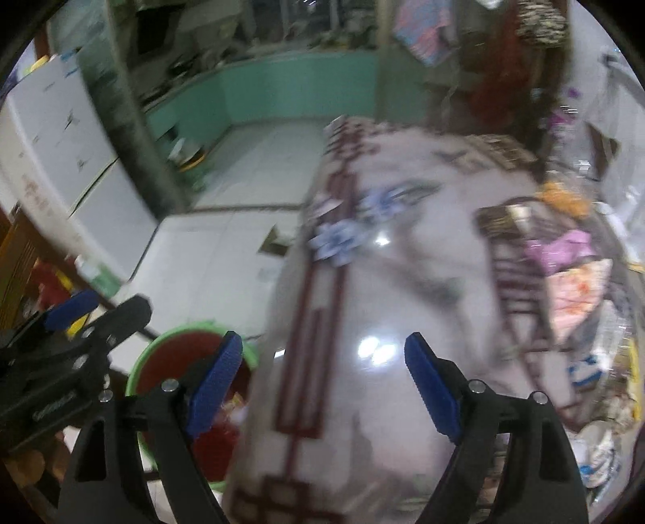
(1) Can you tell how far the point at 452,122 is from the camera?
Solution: 808 millimetres.
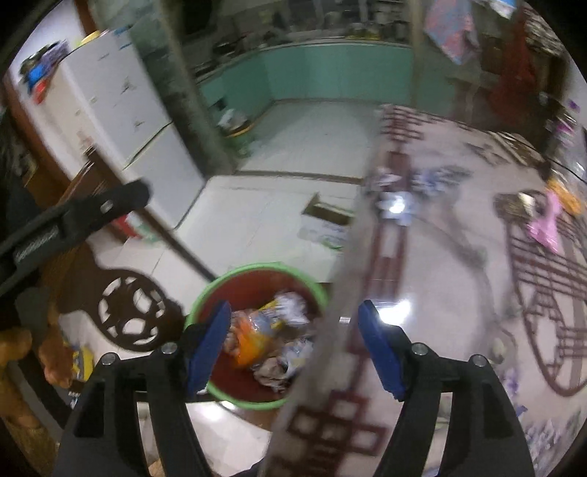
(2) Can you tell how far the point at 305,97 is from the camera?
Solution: 2199 millimetres.
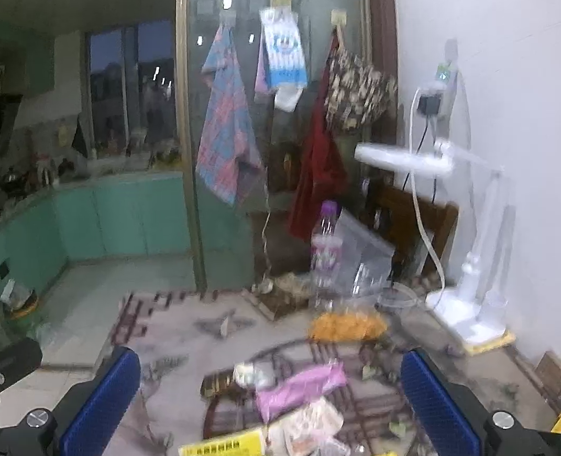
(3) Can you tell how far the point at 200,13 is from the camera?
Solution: 945 millimetres.
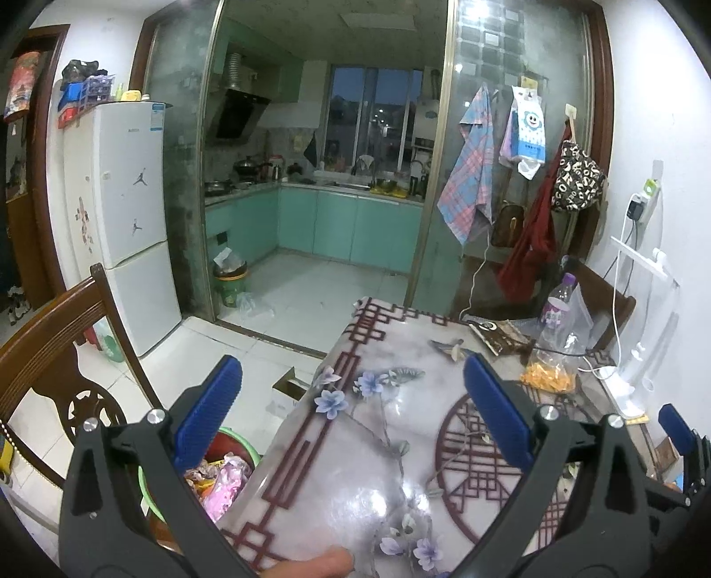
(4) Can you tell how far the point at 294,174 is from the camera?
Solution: 2906 millimetres.
